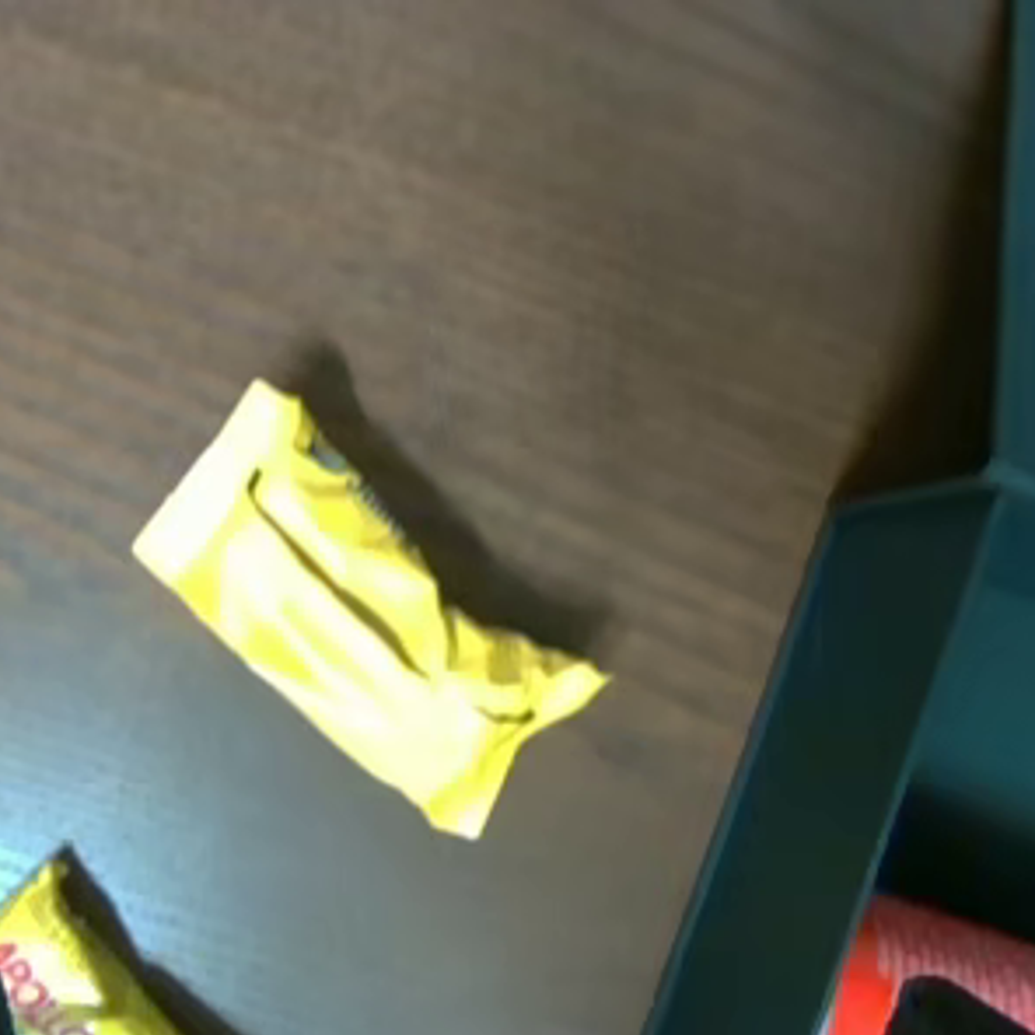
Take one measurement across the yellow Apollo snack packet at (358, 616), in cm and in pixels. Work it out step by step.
Real size ≈ 4.8 cm
Edge pixels: (287, 696), (416, 553)
Apparent size = √((416 - 287)² + (696 - 553)²) = 193 px
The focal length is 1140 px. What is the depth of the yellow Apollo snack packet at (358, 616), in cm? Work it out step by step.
Depth = focal length · real size / apparent size = 1140 · 4.8 / 193 = 28.4 cm
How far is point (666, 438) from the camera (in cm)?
31.5
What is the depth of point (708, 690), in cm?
31.8
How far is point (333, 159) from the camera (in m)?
0.31
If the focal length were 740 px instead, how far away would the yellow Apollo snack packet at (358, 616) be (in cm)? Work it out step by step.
Depth = focal length · real size / apparent size = 740 · 4.8 / 193 = 18.4 cm
